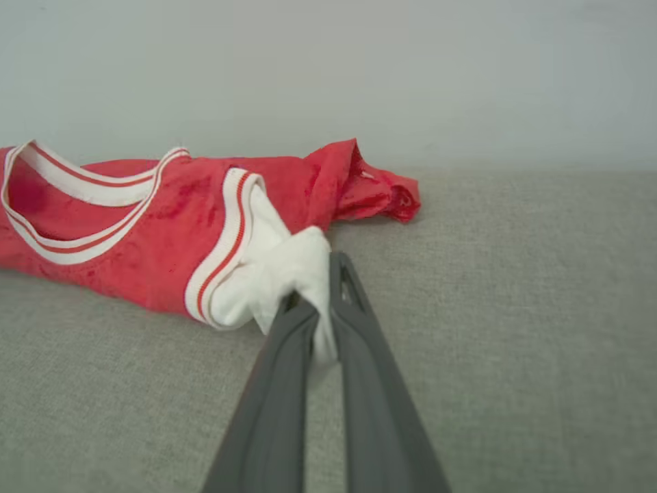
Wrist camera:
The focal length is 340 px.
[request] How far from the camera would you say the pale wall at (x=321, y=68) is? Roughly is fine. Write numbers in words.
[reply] Forty centimetres.
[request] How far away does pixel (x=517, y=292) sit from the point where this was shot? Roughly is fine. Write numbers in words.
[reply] Nineteen centimetres.
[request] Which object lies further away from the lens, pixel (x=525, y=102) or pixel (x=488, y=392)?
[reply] Pixel (x=525, y=102).
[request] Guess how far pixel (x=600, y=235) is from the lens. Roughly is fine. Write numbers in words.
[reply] Twenty-two centimetres.
